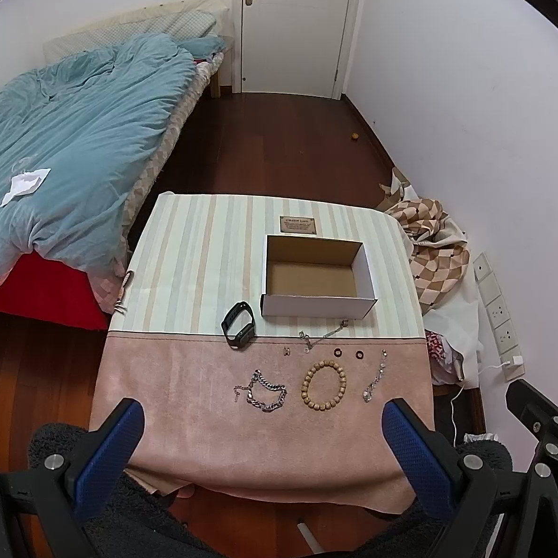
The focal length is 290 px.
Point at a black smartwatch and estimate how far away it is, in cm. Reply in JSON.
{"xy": [247, 333], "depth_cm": 44.5}
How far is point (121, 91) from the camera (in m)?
0.72
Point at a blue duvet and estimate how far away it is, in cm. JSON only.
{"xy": [87, 117], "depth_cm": 62.2}
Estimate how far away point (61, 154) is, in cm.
46.7
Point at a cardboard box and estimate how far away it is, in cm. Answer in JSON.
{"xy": [312, 277], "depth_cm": 53.0}
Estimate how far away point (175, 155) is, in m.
1.44
